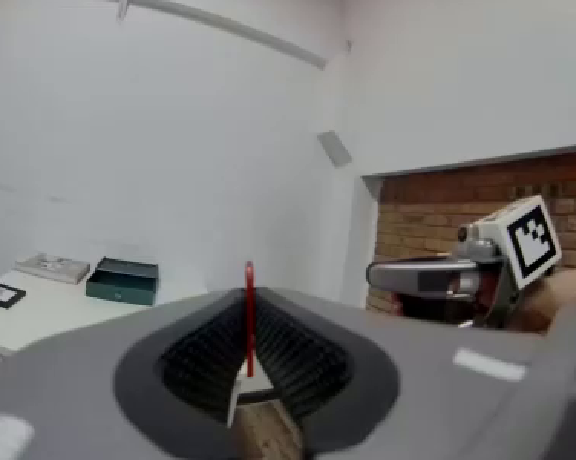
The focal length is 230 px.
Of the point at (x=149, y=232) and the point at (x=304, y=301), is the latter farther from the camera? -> no
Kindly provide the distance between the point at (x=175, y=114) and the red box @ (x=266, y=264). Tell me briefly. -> I can't find the red box in this picture.
